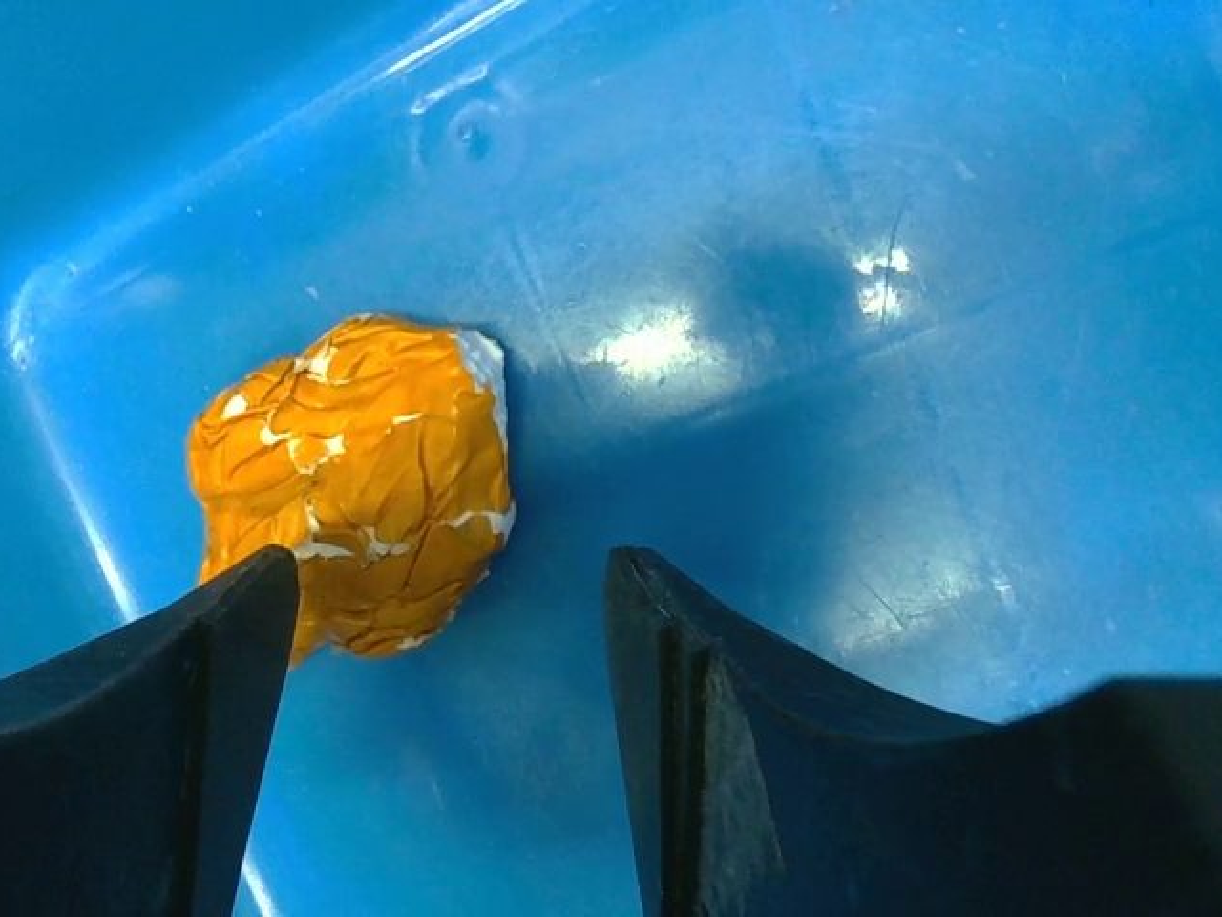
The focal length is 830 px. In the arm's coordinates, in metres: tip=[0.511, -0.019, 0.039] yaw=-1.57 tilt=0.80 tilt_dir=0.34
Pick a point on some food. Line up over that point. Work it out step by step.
Food: pixel (348, 449)
Going straight down, the gripper lands at: (447, 562)
Gap right in the image: about -0.015 m
Gap up in the image: about 0.021 m
Image right, in the arm's axes = (cos(yaw), sin(yaw)) = (cos(-1.57), sin(-1.57)) = (0.001, -1.000)
Image up, in the arm's axes = (-sin(yaw), cos(yaw)) = (1.000, 0.001)
Move = gap right * image right + gap up * image up = -0.015 * (0.001, -1.000) + 0.021 * (1.000, 0.001) = (0.021, 0.015) m
New position = tip + move = (0.511, -0.019) + (0.021, 0.015) = (0.532, -0.004) m
Distance to move = sqrt(0.021^2 + 0.015^2) = 0.026 m
Already lined up (within 0.02 m)? 0.026 >= 0.02, so no
